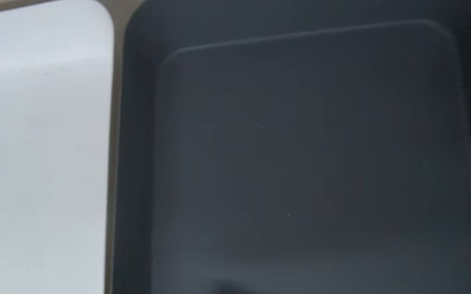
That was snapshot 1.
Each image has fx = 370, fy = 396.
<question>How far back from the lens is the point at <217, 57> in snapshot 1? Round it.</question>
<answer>24 cm</answer>
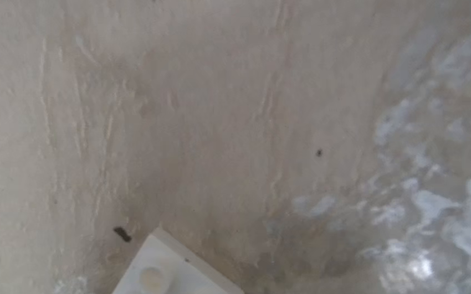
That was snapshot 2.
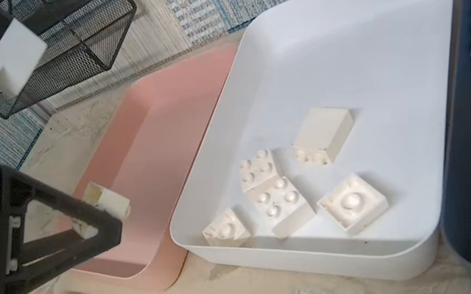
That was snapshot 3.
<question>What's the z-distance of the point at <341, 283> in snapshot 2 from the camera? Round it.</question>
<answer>10 cm</answer>
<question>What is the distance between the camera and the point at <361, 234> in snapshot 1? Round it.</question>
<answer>20 cm</answer>
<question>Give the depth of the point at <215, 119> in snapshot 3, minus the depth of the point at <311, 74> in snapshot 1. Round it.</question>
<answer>13 cm</answer>
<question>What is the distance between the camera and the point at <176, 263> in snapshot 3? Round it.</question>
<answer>31 cm</answer>
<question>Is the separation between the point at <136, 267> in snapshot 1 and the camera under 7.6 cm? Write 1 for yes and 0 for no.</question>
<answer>0</answer>
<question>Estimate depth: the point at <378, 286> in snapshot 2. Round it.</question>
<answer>10 cm</answer>
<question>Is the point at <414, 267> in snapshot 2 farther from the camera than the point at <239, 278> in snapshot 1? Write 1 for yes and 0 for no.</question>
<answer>0</answer>
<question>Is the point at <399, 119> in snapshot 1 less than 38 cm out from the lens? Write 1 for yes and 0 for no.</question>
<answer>1</answer>
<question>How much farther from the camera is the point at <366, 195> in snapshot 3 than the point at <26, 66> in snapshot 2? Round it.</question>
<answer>16 cm</answer>
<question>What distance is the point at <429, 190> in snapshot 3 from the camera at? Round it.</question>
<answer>26 cm</answer>
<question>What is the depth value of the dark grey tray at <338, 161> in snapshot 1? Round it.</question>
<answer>22 cm</answer>
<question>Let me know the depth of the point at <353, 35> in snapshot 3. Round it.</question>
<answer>40 cm</answer>
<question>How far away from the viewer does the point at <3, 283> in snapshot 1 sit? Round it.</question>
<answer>20 cm</answer>
